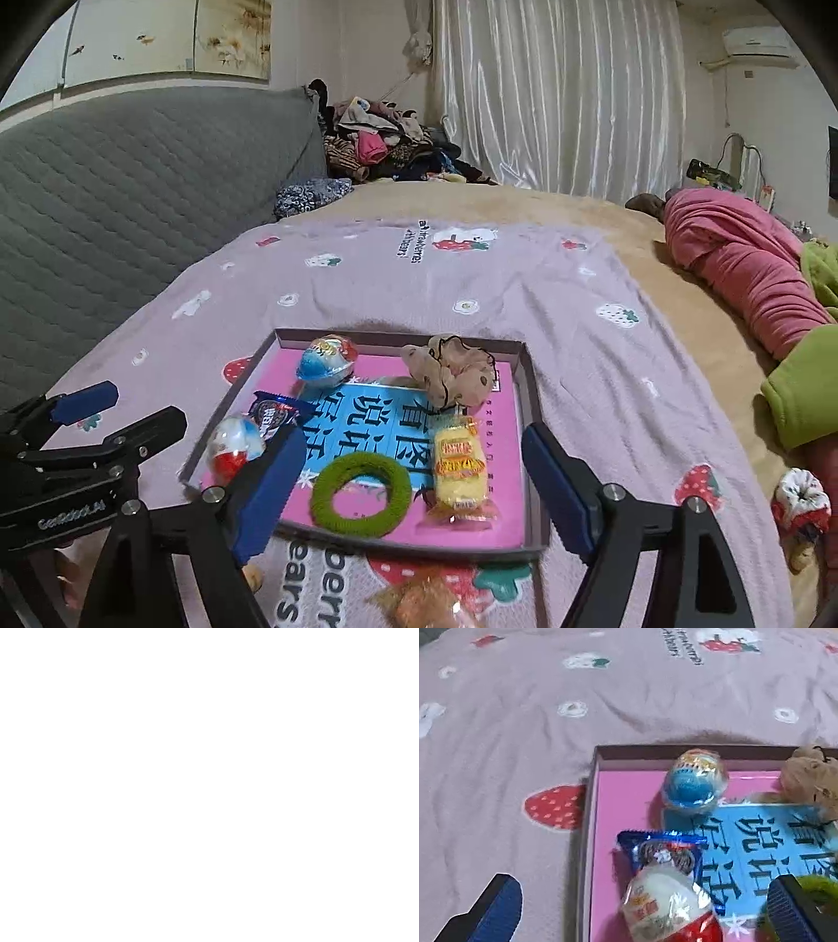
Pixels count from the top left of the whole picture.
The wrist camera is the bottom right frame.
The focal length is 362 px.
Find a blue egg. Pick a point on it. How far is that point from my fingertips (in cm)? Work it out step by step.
Where the fingertips would meet: at (647, 875), depth ≈ 13.1 cm
Blue egg: at (694, 778), depth ≈ 29.0 cm
Forward = object depth − fingertip depth = 29.0 − 13.1 = 15.9 cm
Right of the fingertips ≈ 3.8 cm
Down from the fingertips ≈ -3.7 cm
Straight-line distance = √(forward² + right² + down²) = √(15.9² + 3.8² + (-3.7)²) = 16.8 cm
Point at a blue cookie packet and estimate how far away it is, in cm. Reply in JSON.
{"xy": [659, 851], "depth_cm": 25.9}
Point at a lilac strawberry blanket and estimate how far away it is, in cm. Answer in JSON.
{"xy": [479, 790], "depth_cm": 32.5}
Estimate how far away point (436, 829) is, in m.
0.283
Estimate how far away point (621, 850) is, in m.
0.287
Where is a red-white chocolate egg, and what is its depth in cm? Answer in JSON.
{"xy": [673, 930], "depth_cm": 18.0}
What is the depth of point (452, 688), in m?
0.466
